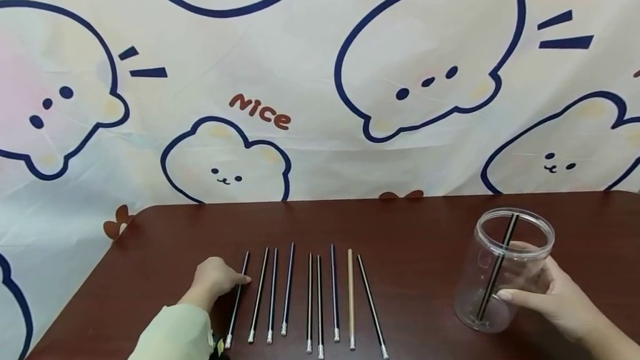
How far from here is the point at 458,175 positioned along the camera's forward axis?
0.64 metres

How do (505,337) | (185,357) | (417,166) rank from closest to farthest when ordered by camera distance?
1. (185,357)
2. (505,337)
3. (417,166)

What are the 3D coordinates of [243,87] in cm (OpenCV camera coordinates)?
(-12.0, -16.0, 54.6)

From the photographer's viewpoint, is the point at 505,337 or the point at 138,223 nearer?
the point at 505,337

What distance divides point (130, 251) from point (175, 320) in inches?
12.70

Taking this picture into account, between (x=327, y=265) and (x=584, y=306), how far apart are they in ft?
1.09

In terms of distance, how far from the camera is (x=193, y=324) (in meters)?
0.36

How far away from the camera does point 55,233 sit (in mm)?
518

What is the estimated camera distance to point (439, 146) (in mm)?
610

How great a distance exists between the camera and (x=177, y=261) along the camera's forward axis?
1.927 feet

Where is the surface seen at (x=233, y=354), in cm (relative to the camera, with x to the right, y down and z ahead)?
(-11.6, 26.0, 43.7)

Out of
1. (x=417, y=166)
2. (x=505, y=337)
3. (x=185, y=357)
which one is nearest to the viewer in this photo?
(x=185, y=357)

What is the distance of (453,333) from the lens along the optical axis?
1.447 ft

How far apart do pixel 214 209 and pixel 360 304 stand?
1.305 feet

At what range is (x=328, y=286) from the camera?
20.30 inches

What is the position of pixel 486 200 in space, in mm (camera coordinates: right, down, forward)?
(337, 48, 699)

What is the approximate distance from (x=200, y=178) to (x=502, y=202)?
60.8 cm

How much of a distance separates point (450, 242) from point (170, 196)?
0.56m

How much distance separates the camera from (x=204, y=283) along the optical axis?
16.85 inches

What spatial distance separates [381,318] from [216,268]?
0.800ft

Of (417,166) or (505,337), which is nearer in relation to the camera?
(505,337)

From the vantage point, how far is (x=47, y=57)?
51.2cm
